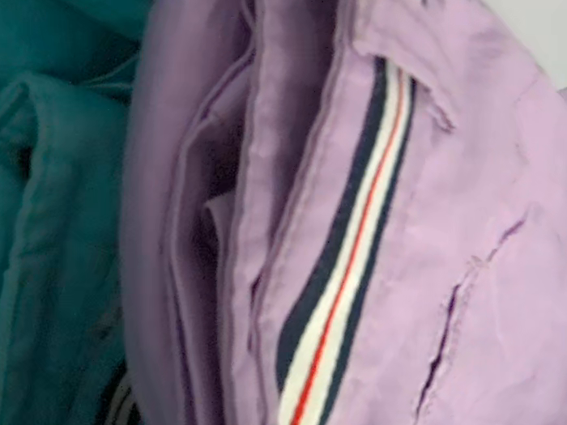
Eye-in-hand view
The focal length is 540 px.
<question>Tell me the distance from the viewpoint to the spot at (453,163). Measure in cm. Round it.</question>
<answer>That's 14 centimeters.</answer>
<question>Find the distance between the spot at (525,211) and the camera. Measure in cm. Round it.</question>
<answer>The spot at (525,211) sits about 20 centimeters away.</answer>
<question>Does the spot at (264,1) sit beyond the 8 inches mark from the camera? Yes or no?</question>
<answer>No</answer>
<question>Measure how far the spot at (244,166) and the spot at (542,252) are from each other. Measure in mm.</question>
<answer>Estimated: 164 millimeters.</answer>
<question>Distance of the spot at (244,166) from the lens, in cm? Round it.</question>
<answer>About 8 centimeters from the camera.</answer>
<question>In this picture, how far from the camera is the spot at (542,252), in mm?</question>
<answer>That's 213 millimeters.</answer>
